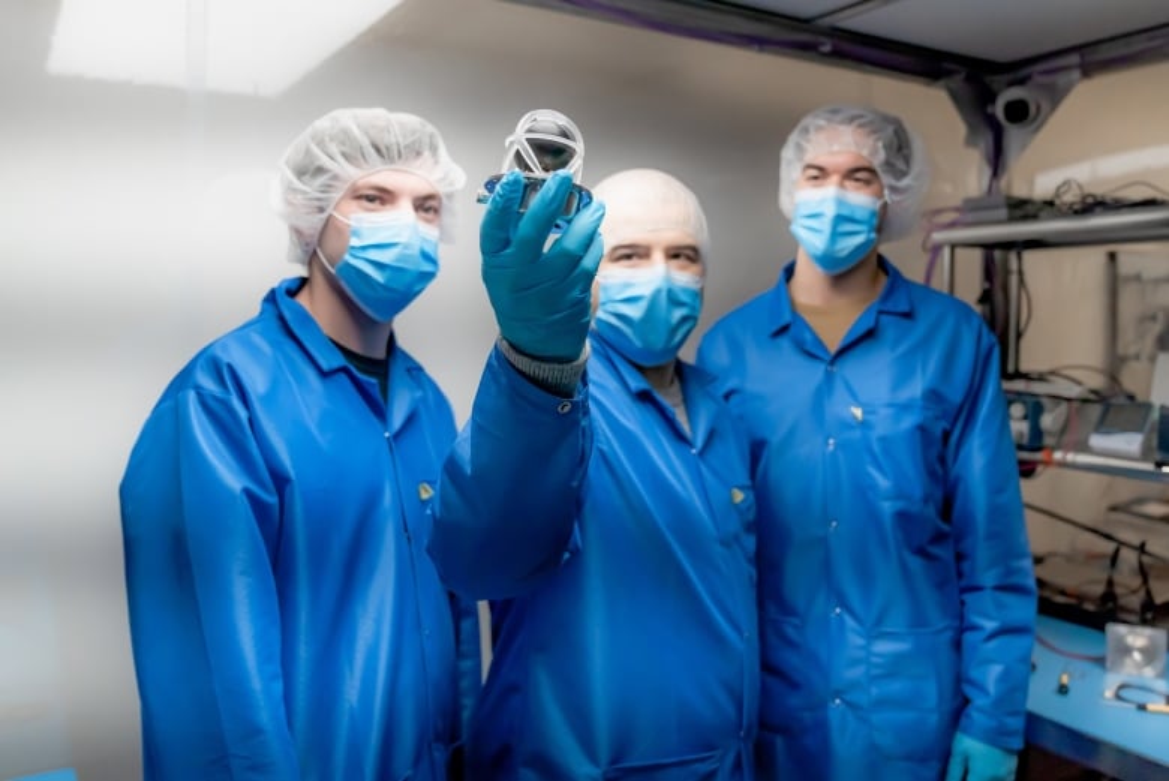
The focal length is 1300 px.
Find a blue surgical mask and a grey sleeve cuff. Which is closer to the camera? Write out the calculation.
Blue surgical mask: at (385, 261), depth: about 156.2 cm
Grey sleeve cuff: at (547, 371), depth: about 123.7 cm
Compare the depths: 123.7 < 156.2
Answer: grey sleeve cuff
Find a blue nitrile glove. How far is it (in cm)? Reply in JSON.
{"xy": [538, 272], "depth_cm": 115.8}
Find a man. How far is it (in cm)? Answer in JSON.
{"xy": [606, 507], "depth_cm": 150.4}
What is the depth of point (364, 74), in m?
1.843
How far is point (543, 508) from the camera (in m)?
1.306
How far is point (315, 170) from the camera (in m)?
1.588
